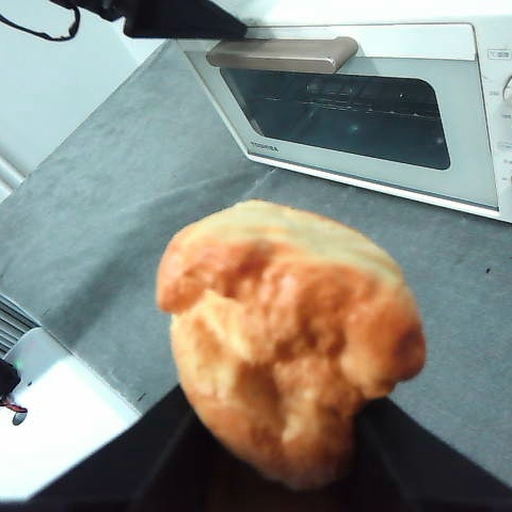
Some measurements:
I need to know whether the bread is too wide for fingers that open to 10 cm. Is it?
no
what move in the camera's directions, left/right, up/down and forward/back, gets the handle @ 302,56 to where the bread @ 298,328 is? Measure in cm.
left by 1.7 cm; down by 15.0 cm; back by 25.5 cm
